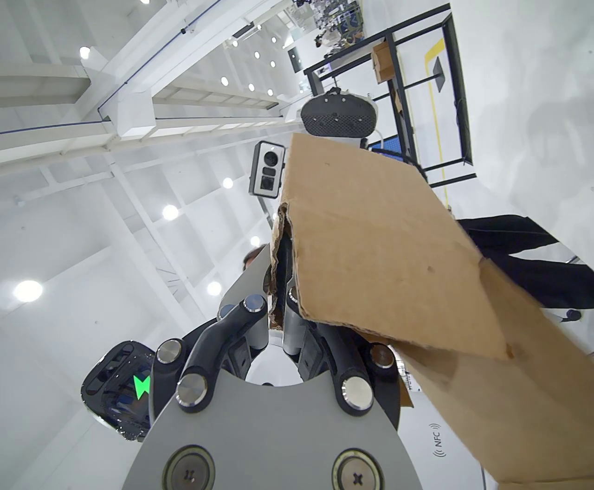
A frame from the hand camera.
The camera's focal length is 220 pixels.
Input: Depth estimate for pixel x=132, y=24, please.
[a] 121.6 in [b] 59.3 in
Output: a
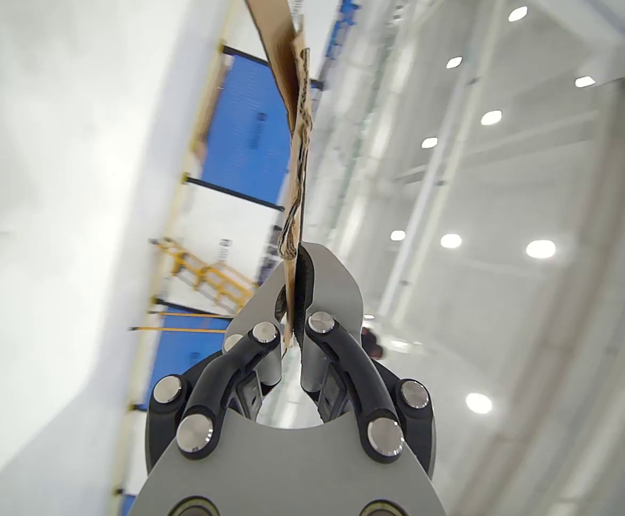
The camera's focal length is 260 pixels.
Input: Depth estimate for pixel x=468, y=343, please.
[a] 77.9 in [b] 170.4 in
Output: b
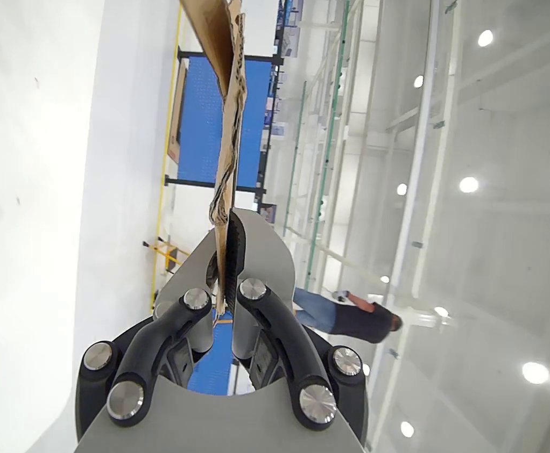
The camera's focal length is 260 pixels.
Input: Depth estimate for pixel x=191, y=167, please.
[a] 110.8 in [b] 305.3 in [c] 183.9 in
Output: a
